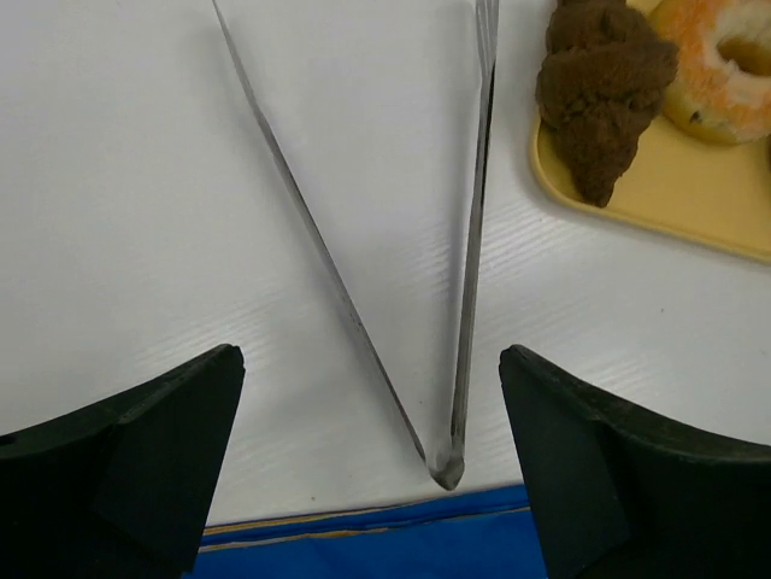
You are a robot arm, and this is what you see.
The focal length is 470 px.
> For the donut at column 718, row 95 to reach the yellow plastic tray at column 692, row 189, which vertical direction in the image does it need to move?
down
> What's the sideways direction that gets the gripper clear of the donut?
left
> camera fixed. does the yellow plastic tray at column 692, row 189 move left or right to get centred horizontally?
left
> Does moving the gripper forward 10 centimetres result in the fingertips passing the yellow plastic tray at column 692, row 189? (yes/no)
no
